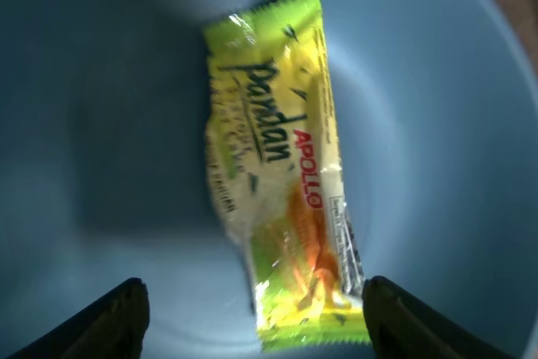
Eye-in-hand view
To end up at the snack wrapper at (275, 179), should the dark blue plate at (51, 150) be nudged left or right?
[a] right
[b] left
[a]
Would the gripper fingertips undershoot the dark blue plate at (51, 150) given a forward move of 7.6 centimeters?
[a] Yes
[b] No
[b]
